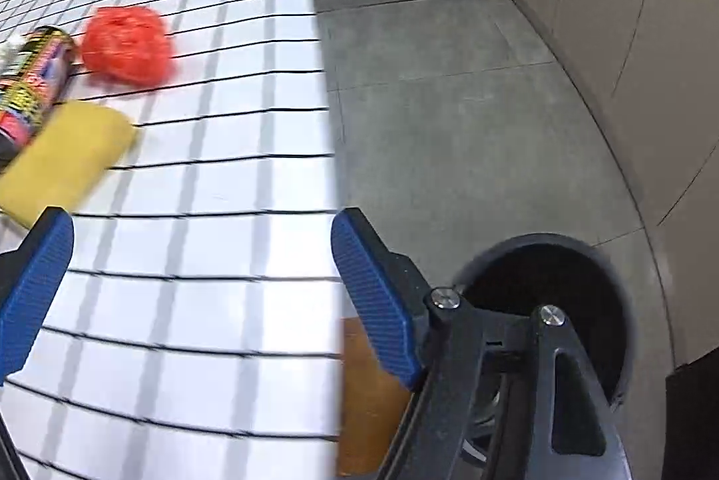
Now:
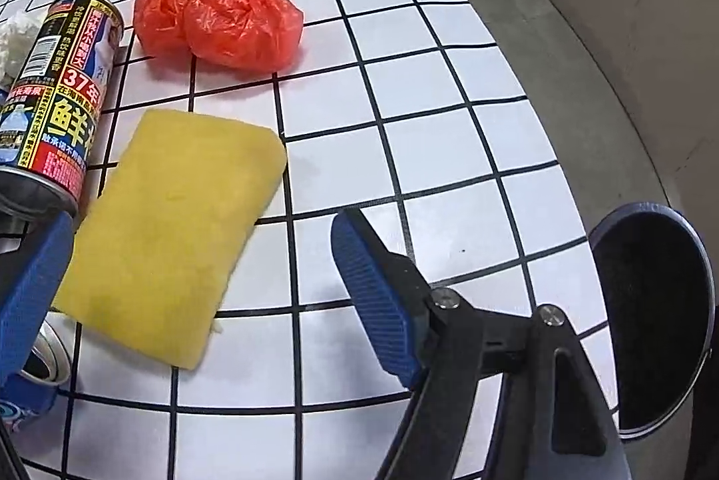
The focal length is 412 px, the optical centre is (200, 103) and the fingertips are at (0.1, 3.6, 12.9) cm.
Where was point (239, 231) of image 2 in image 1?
[93, 171]
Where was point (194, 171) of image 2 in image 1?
[78, 137]
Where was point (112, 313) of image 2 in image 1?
[17, 204]
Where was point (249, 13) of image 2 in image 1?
[136, 45]
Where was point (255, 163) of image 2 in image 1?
[114, 136]
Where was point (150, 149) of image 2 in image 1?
[61, 123]
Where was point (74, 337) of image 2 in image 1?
[2, 227]
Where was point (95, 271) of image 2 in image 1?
[15, 184]
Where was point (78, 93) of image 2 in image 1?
[33, 87]
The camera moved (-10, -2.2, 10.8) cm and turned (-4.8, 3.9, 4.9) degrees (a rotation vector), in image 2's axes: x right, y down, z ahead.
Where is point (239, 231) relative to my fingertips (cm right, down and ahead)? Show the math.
In image 1: (93, 171)
Lens distortion: small
Corrected for the turn = (93, 171) rotated by (4.8, -3.9, -4.9) degrees = (69, 147)
Shift in x = 69 − 239 = -170 px
Pixels from centre = 69 − 200 = -131 px
Depth = (focal length × move right − pixels from centre × move ahead) / shift = (412 × (-10) − (-131) × 10.8) / (-170) = (-4120 − (-1414.8)) / (-170) = -2705.2 / (-170) = 15.9 cm
Right of the camera ≈ 1.6 cm
Down from the camera ≈ 5.1 cm
Offset = (right, down, depth) − fingertips = (1.6, 5.1, 15.9) − (0.1, 3.6, 12.9) = (1.5, 1.5, 3.0) cm
Would closing now pinch that exact spot? no
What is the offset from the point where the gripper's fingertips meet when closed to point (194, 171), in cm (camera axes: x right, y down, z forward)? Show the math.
In image 1: (78, 137)
Lens distortion: small
Corrected for the turn = (78, 137) rotated by (4.8, -3.9, -4.9) degrees = (49, 114)
Shift in x = 49 − 194 = -145 px
Pixels from centre = 49 − 200 = -151 px
Depth = (focal length × move right − pixels from centre × move ahead) / shift = (412 × (-10) − (-151) × 10.8) / (-145) = (-4120 − (-1630.8)) / (-145) = -2489.2 / (-145) = 17.2 cm
Right of the camera = (x − centre x) × depth / focal length = (194 − 200) × 17.2 / 412 = -0.3 cm
Down from the camera = (y − centre y) × depth / focal length = (171 − 103) × 17.2 / 412 = 2.8 cm
Offset = (right, down, depth) − fingertips = (-0.3, 2.8, 17.2) − (0.1, 3.6, 12.9) = (-0.4, -0.8, 4.3) cm
Would closing now pinch that exact spot? no
